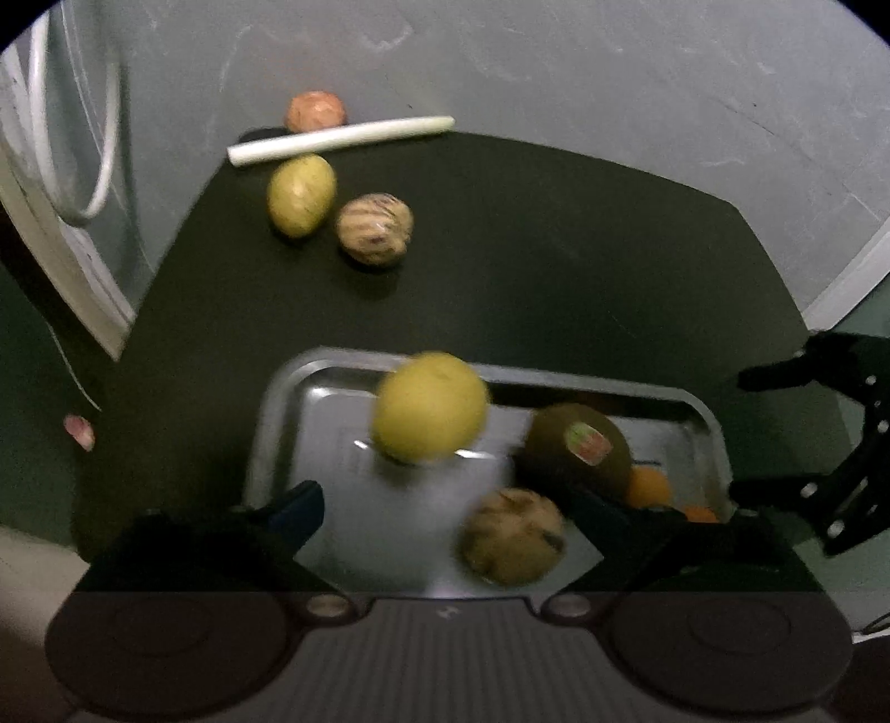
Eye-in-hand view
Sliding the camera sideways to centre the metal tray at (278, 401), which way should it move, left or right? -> left
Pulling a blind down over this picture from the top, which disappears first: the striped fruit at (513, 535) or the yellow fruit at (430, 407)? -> the yellow fruit
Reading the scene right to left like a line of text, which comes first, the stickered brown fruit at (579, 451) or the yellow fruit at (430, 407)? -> the stickered brown fruit
